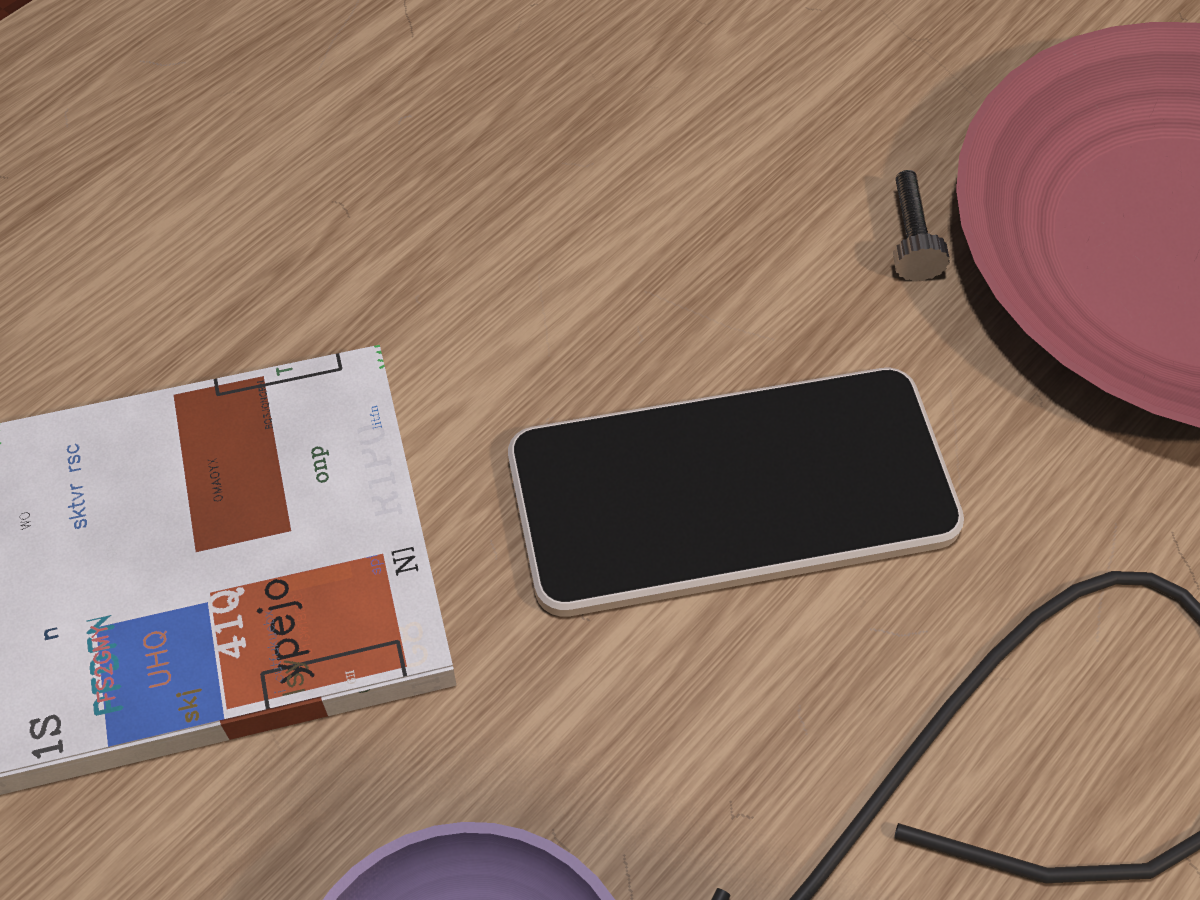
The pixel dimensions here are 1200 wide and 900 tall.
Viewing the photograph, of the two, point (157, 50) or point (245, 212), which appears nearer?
point (245, 212)

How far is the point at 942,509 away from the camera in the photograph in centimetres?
48.7

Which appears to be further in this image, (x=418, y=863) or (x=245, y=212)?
(x=245, y=212)

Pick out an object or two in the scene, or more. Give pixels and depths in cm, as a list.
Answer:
- phone (730, 490): 49.0 cm

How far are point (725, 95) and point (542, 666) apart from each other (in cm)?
24.9

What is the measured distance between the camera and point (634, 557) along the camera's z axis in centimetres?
47.7

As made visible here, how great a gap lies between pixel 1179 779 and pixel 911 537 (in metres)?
0.107

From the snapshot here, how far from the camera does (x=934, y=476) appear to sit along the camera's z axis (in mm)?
493

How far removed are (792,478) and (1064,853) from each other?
141 mm

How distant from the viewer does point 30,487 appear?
481 millimetres

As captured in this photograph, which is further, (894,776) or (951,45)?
(951,45)

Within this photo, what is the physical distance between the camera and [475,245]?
55.0 centimetres

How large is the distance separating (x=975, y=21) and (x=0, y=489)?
412mm

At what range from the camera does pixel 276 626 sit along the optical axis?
1.501 ft

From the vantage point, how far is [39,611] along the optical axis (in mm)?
459

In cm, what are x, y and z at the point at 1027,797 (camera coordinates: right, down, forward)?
(12.7, 10.3, 44.7)

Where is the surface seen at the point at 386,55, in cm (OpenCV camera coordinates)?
(-8.5, -15.7, 59.8)

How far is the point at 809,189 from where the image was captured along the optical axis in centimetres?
56.6
